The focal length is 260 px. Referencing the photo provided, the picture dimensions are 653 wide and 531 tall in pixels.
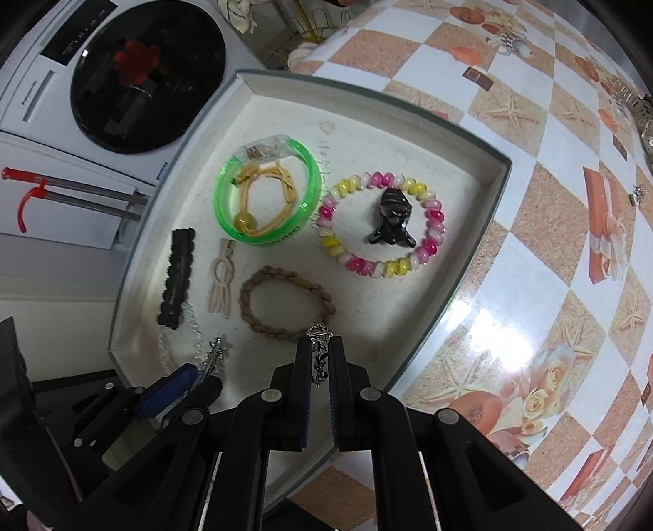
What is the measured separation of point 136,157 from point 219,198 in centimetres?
69.5

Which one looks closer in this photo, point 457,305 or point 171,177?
point 457,305

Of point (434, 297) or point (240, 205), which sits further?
point (240, 205)

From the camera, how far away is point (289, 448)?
0.199 feet

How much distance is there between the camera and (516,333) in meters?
0.12

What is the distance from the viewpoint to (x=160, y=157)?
0.64 m

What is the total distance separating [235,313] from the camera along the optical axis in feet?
0.55

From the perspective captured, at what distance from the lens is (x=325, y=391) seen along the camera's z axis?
5.78 inches

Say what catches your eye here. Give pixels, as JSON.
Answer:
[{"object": "brown braided band", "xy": [283, 305]}]

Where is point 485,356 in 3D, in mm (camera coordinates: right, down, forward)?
(98, 54, 127)

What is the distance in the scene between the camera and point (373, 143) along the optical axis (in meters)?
0.15

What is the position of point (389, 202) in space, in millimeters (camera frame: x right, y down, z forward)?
(35, -36, 138)

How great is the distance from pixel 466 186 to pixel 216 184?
0.550 feet

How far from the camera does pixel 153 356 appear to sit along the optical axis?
0.627ft

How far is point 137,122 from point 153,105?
6.8 cm

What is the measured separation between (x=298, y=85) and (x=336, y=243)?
0.12 meters

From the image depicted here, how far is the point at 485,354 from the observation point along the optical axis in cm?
12.8
